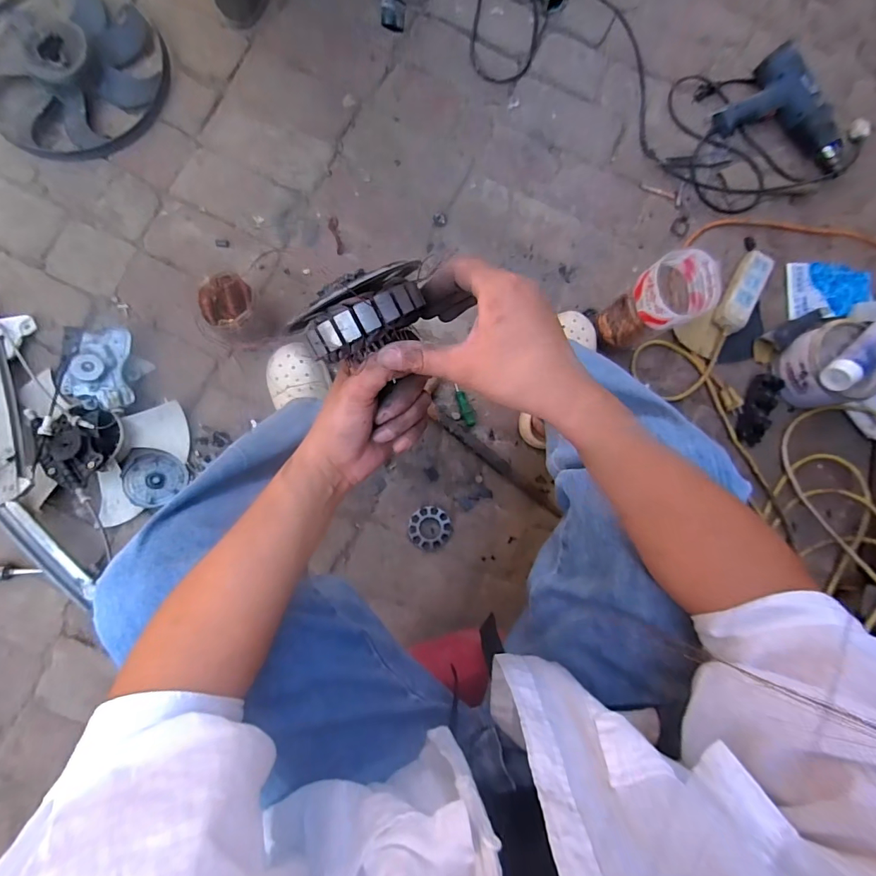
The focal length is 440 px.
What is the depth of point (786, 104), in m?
0.844
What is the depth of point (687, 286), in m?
0.630
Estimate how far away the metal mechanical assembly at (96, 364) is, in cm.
74.5
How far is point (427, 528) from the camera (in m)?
0.798
